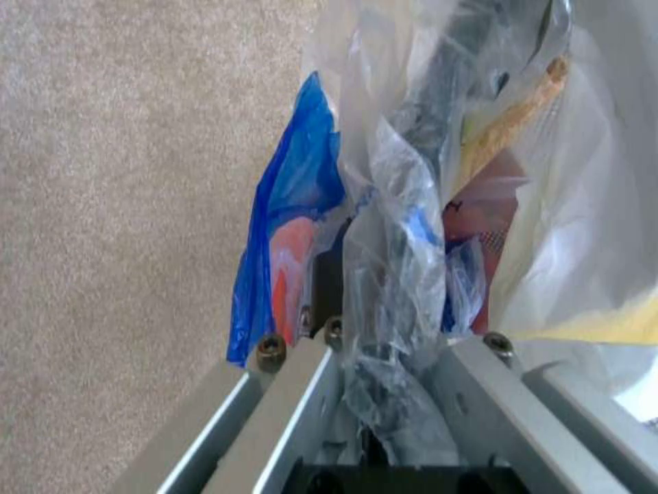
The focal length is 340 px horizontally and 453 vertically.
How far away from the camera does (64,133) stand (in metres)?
0.37

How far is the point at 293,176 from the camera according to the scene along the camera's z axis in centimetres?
15.0

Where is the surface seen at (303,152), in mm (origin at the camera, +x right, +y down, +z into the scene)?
(-11, -31, 150)

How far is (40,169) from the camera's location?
359 millimetres

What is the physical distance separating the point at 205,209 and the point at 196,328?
0.11 meters

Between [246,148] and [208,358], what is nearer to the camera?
[208,358]

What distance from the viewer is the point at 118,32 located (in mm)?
408

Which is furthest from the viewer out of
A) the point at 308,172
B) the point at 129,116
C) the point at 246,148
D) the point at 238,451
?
the point at 246,148

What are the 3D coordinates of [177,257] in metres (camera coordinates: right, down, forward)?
(-0.185, 0.010, 0.411)

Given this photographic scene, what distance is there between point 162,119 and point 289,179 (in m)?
0.35

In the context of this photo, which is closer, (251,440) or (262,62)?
(251,440)

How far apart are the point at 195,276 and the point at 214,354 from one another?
2.99 inches

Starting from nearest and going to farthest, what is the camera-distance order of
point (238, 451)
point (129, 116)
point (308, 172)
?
point (238, 451) → point (308, 172) → point (129, 116)

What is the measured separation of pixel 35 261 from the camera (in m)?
0.35

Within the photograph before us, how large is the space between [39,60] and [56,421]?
0.965 ft

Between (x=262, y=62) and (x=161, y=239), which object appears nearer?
(x=161, y=239)

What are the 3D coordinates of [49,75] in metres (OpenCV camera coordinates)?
(-0.313, -0.144, 0.373)

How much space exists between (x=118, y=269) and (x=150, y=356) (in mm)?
83

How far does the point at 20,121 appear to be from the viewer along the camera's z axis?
0.36m

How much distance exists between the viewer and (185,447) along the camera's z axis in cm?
6.7

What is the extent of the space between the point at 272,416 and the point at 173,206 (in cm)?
39.5

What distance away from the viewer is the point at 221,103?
461 mm

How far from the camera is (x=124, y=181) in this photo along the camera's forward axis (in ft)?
1.30
